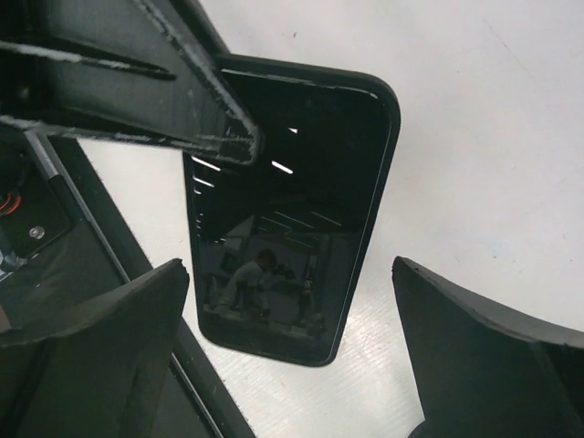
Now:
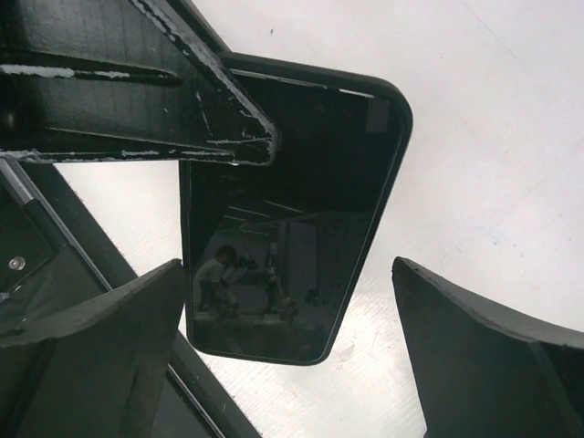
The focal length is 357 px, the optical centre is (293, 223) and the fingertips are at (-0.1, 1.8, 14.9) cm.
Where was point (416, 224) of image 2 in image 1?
[419, 232]
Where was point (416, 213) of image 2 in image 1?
[420, 222]
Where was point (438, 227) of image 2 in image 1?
[440, 237]
